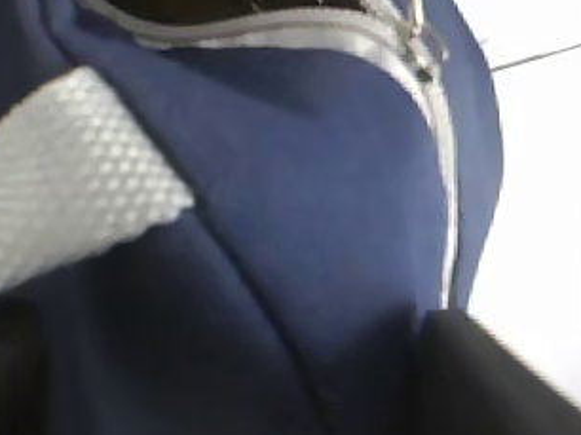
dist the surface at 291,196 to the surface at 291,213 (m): 0.002
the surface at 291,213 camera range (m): 0.110
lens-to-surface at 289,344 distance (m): 0.110
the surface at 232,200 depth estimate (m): 0.106
